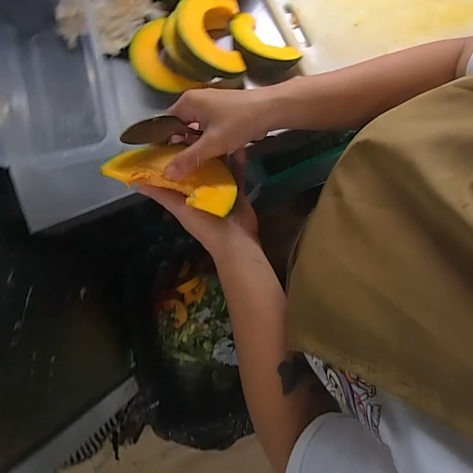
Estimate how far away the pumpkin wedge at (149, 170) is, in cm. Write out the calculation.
Edge pixels: (106, 162), (234, 207)
Actual size ≈ 13.2 cm
Size in the image = sqrt((234 - 106)^2 + (207 - 162)^2) = 136 px
Focal length ≈ 350 px
Depth = focal length * actual size / size in the image = 350 * 13.2 / 136 = 34.0 cm
